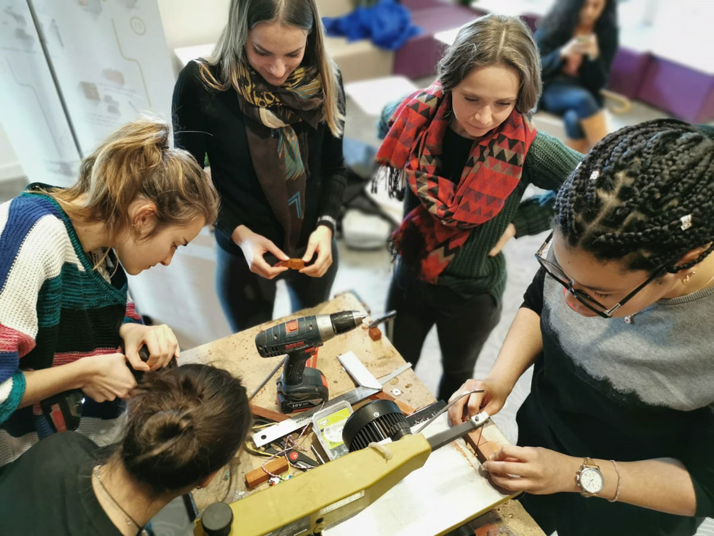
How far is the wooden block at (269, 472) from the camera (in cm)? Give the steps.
Edges: (245, 483), (287, 460)
Real size parallel to the image plane: about 10.8 cm
Size in pixels = sqrt((287 - 245)^2 + (483 - 460)^2) = 48 px
Focal length: about 510 px
Distance = focal length * real size / size in pixels = 510 * 10.8 / 48 = 114.8 cm
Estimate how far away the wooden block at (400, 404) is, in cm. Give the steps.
Edges: (373, 394), (414, 411)
Real size parallel to the image plane: about 11.4 cm
Size in pixels = sqrt((414 - 373)^2 + (411 - 394)^2) = 44 px
Distance = focal length * real size / size in pixels = 510 * 11.4 / 44 = 132.1 cm
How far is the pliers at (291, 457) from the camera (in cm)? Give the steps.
Edges: (269, 444), (316, 466)
Real size parallel to the image plane: about 12.1 cm
Size in pixels = sqrt((316 - 269)^2 + (466 - 444)^2) = 52 px
Distance = focal length * real size / size in pixels = 510 * 12.1 / 52 = 118.7 cm
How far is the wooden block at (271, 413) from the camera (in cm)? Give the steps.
Edges: (249, 405), (289, 417)
Real size parallel to the image plane: about 10.6 cm
Size in pixels = sqrt((289 - 249)^2 + (417 - 405)^2) = 42 px
Distance = focal length * real size / size in pixels = 510 * 10.6 / 42 = 128.7 cm
